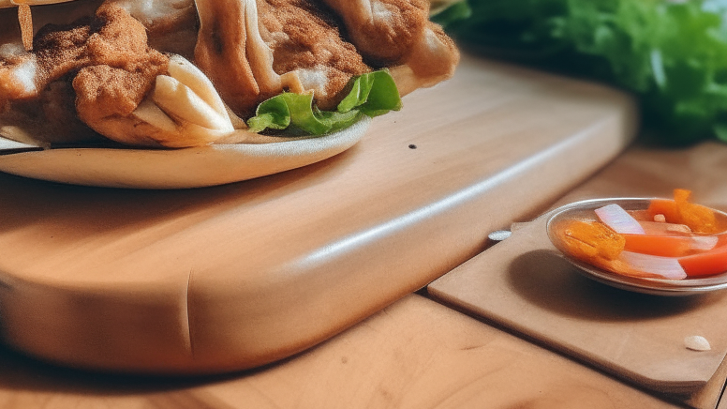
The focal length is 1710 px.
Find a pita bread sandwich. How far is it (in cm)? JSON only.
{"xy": [170, 24], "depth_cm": 56.4}
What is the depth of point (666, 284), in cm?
50.6
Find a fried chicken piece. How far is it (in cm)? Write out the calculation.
Position in the image: (311, 31)
Edge pixels: (201, 23), (454, 46)
Size in the image = sqrt((454 - 201)**2 + (46 - 23)**2) = 254 px
Real size ~ 8.6 cm
Distance = focal length * real size / size in the image = 1710 * 8.6 / 254 = 57.9 cm
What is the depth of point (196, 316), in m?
0.49
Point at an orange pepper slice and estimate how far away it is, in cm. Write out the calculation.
Position in the image: (591, 241)
Edge pixels: (557, 232), (621, 249)
Size in the image = sqrt((621 - 557)**2 + (249 - 232)**2) = 66 px
Real size ~ 2.0 cm
Distance = focal length * real size / size in the image = 1710 * 2.0 / 66 = 51.8 cm
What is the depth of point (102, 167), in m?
0.53
